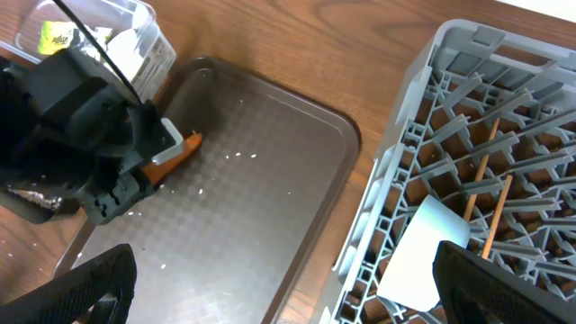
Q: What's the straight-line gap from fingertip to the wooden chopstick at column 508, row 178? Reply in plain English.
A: 14.8 in in a straight line.
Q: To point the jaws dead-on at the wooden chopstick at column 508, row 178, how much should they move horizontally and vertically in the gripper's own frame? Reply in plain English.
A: Move the gripper 10.7 in right and 3.8 in down.
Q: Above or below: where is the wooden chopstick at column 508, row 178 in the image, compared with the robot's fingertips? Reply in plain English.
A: In the image, the wooden chopstick at column 508, row 178 is above the robot's fingertips.
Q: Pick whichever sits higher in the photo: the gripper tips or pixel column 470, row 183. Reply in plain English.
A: In the photo, pixel column 470, row 183 appears higher than the gripper tips.
